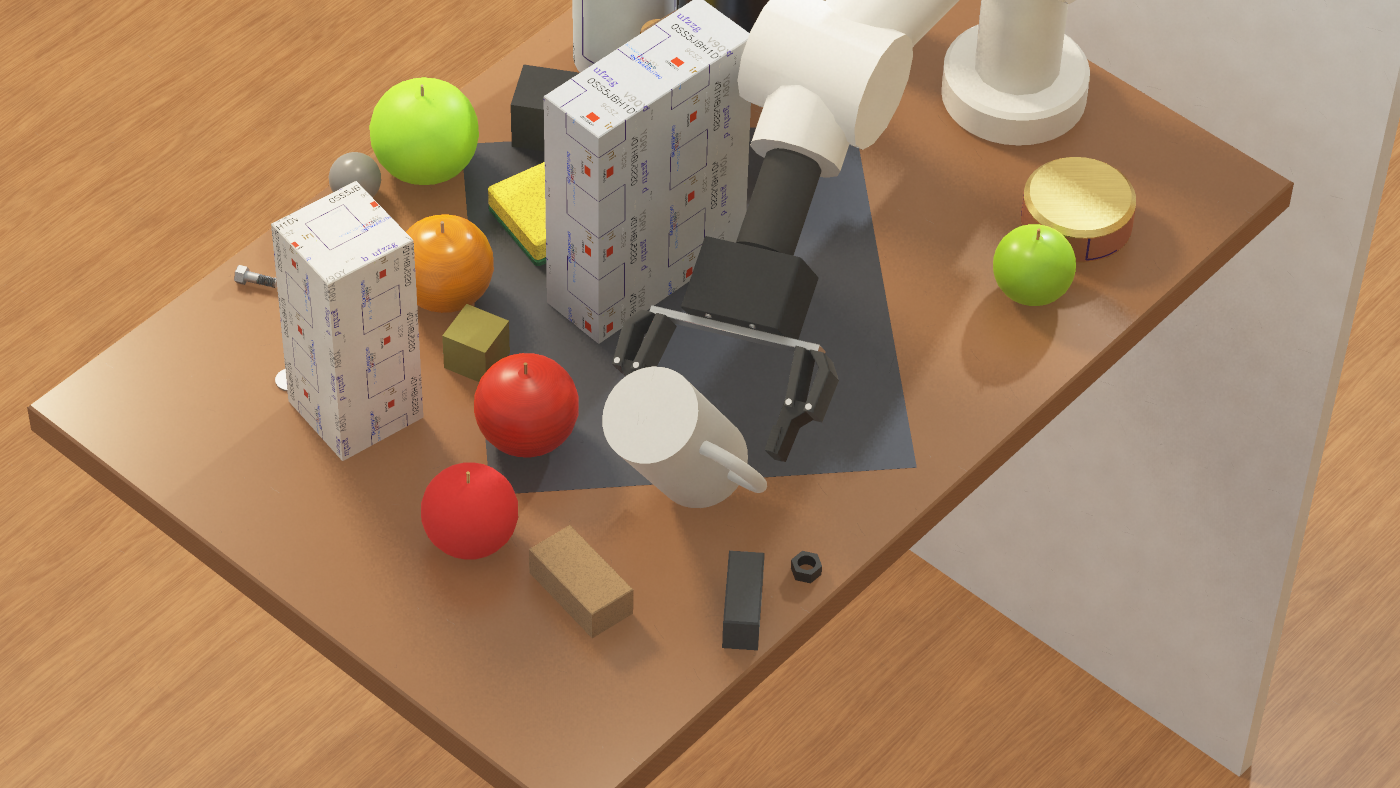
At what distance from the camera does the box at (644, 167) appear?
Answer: Approximately 2.62 meters
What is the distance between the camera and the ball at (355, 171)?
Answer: Approximately 2.78 meters
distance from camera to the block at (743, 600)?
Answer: Approximately 2.53 meters
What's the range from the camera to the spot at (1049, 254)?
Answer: Approximately 2.72 meters
